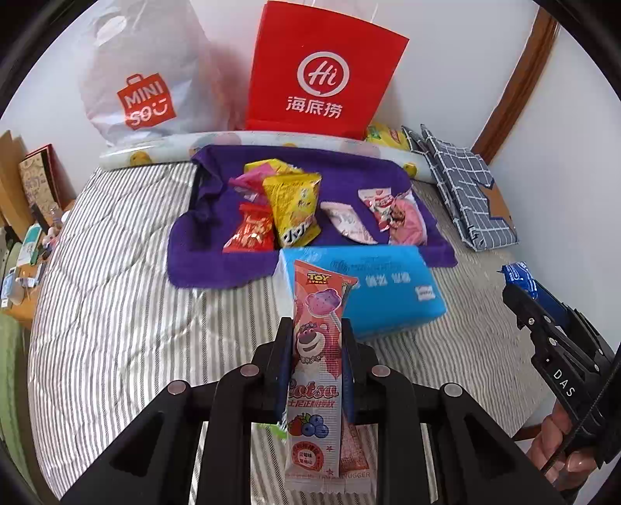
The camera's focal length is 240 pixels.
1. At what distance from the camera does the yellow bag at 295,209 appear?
23.2 cm
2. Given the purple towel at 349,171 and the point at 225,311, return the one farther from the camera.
the purple towel at 349,171
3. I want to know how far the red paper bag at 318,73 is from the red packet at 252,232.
28.6 cm
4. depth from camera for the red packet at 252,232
24.3 cm
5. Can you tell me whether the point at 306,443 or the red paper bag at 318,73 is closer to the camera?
the point at 306,443
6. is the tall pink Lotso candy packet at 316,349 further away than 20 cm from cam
no
